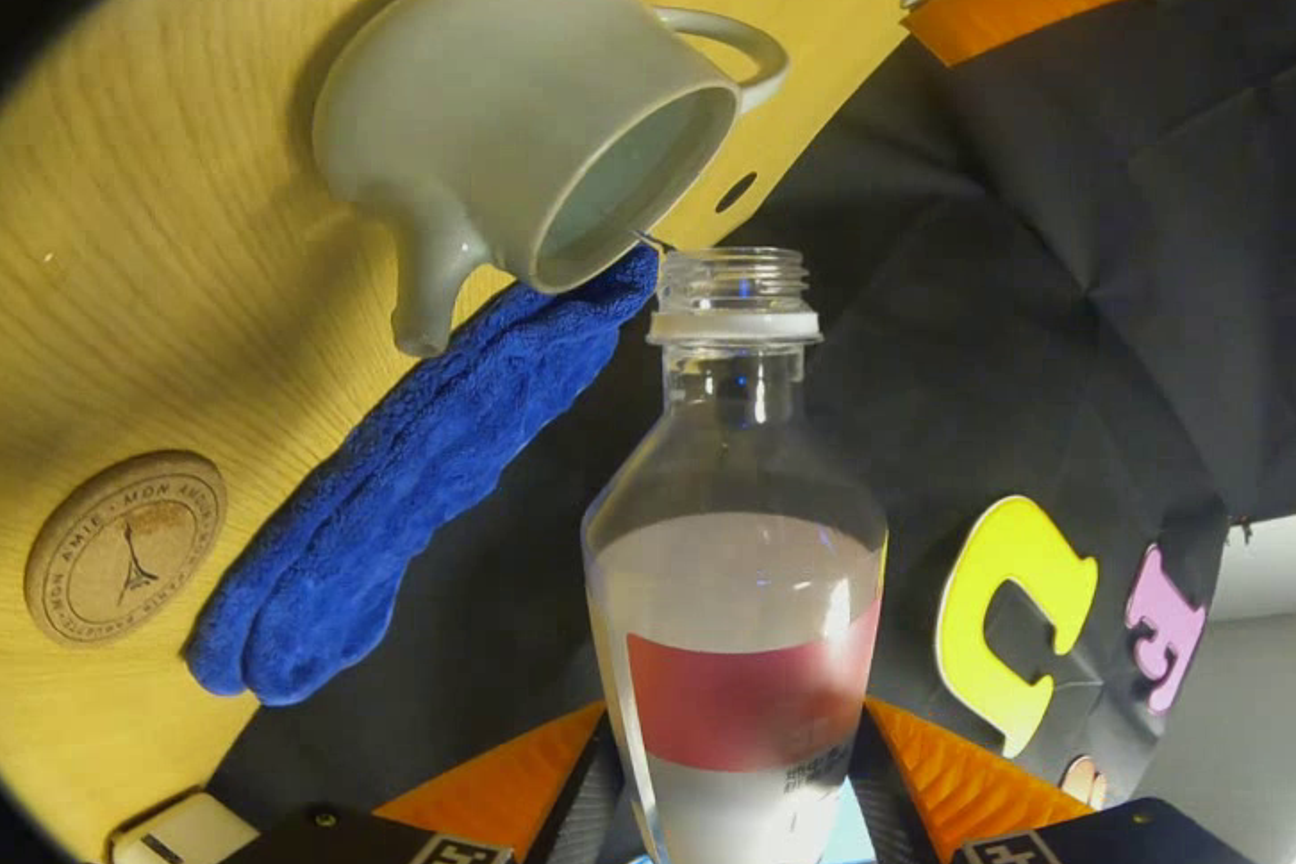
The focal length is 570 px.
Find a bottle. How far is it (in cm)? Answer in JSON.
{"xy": [732, 522], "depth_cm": 9.0}
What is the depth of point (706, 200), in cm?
41.1
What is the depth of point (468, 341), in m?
0.253
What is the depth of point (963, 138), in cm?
55.5
